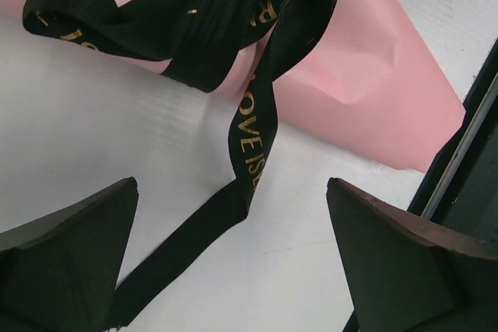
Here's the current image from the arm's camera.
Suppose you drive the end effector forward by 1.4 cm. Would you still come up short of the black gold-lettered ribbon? Yes.
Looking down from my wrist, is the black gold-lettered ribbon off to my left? Yes.
